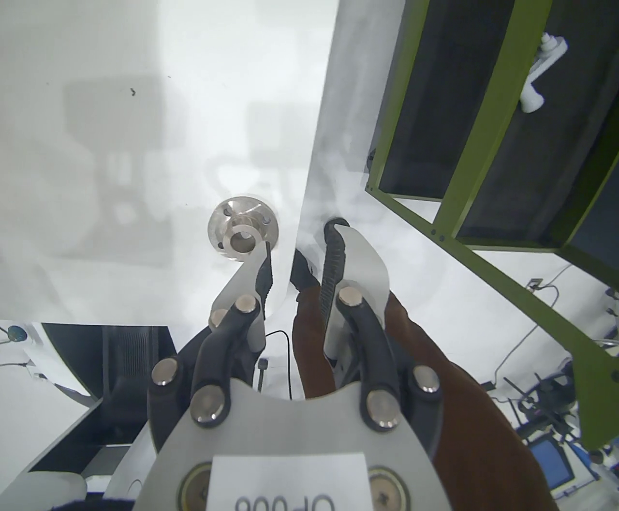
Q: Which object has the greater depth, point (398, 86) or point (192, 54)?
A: point (398, 86)
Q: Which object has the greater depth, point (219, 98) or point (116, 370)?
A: point (116, 370)
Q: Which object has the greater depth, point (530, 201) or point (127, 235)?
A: point (530, 201)
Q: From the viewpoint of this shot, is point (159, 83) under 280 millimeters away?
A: yes
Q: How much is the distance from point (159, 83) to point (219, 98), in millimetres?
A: 36 millimeters
